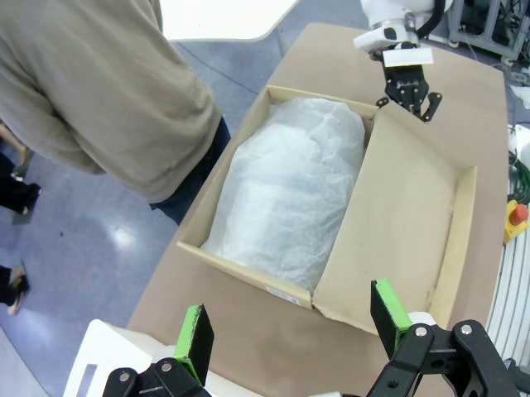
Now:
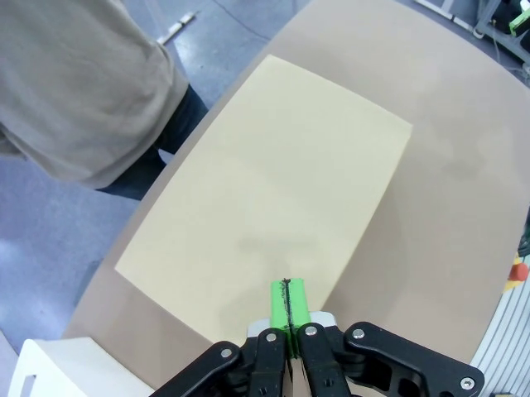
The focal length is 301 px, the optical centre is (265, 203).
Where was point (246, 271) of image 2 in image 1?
[277, 224]
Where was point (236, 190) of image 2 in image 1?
[260, 173]
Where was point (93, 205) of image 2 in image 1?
[133, 269]
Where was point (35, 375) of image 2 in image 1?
[95, 365]
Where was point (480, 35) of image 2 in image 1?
[456, 44]
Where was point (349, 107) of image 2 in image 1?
[329, 105]
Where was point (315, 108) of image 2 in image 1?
[305, 112]
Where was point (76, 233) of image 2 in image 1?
[119, 297]
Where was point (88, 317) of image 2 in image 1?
[147, 318]
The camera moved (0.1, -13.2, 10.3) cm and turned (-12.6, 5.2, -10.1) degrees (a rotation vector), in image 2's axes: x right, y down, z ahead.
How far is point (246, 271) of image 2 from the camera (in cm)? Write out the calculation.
Same point in image 1: (277, 224)
Lens distortion: small
With the camera's turn undone = (277, 224) rotated by (12.6, -5.2, 10.1) degrees = (252, 157)
Parallax in y = 157 - 271 = -114 px
Pixels from centre = 157 - 203 = -46 px
Depth = (focal length * move down - pixels from centre * move ahead) / parallax = (301 * (-13.2) - (-46) * 10.3) / (-114) = (-3973.2 - (-473.8)) / (-114) = -3499.4 / (-114) = 30.7 cm
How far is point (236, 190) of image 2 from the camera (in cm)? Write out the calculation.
Same point in image 1: (260, 173)
Lens distortion: small
With the camera's turn undone = (260, 173) rotated by (12.6, -5.2, 10.1) degrees = (243, 101)
Parallax in y = 101 - 190 = -89 px
Pixels from centre = 101 - 203 = -102 px
Depth = (focal length * move down - pixels from centre * move ahead) / parallax = (301 * (-13.2) - (-102) * 10.3) / (-89) = (-3973.2 - (-1050.6)) / (-89) = -2922.6 / (-89) = 32.8 cm
